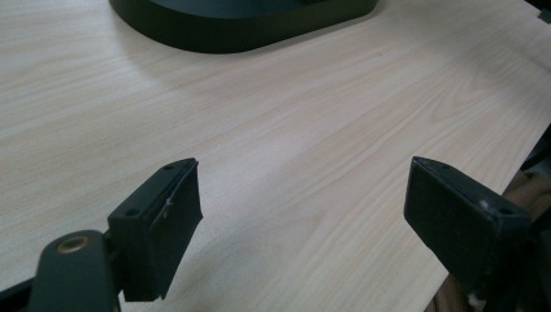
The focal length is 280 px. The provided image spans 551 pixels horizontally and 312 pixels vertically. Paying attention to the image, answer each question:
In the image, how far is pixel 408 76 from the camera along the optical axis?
256 millimetres

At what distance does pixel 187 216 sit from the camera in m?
0.085

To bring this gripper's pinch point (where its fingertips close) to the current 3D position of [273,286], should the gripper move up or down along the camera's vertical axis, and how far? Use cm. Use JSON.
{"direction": "down", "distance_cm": 5.5}

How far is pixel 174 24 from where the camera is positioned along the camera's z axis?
0.187 metres

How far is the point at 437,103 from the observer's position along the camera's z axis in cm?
24.4

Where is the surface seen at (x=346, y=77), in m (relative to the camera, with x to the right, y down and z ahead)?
(0.058, -0.065, 0.232)

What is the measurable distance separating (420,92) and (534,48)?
249 mm

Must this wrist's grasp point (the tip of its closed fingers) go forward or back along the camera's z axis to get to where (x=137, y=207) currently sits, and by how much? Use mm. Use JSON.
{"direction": "back", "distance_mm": 47}

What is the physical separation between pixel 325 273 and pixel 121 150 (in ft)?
0.415

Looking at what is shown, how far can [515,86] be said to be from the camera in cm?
29.5

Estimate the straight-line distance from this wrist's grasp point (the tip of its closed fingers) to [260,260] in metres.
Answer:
0.054

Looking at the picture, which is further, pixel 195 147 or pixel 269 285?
pixel 195 147

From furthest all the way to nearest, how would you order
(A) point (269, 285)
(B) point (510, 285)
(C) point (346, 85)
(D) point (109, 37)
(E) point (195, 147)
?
(C) point (346, 85) > (D) point (109, 37) > (E) point (195, 147) > (A) point (269, 285) > (B) point (510, 285)

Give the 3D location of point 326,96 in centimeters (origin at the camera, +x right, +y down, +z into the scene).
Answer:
(3.9, -4.5, 21.4)

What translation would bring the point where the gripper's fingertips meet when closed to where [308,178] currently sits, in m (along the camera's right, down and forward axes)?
(0.010, 0.006, 0.058)

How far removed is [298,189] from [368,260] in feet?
0.178

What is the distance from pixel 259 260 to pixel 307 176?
0.058m

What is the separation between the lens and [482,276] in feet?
0.227

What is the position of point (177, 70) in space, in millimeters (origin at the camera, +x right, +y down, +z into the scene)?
(-67, -58, 192)

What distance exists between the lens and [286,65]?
222 millimetres

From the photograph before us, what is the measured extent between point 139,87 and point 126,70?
0.66 inches

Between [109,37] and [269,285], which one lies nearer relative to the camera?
[269,285]

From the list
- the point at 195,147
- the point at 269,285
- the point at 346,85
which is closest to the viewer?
the point at 269,285

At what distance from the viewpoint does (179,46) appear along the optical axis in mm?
200

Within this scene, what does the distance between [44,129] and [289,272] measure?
0.486 ft

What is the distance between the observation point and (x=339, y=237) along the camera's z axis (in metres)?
0.156

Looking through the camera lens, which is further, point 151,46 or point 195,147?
point 151,46
